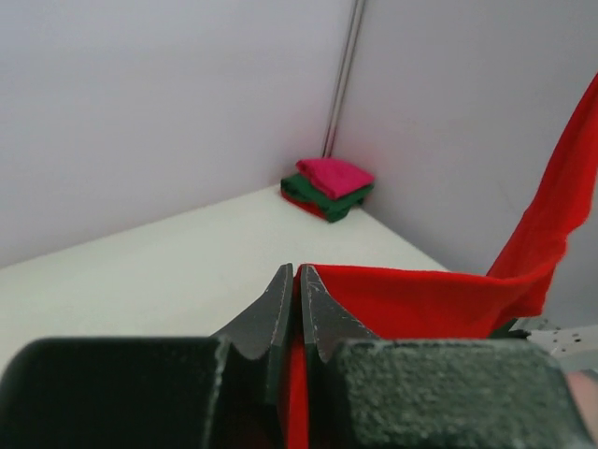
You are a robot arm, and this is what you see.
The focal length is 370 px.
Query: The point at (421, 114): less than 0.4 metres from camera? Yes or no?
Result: No.
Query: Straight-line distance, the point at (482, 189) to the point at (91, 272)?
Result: 91.3 centimetres.
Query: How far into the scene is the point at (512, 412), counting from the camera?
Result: 2.9 centimetres.
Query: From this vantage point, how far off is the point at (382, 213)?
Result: 113.7 centimetres.
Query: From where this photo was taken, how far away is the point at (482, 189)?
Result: 89.2 centimetres.
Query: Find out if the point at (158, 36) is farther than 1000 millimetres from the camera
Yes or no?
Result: No.
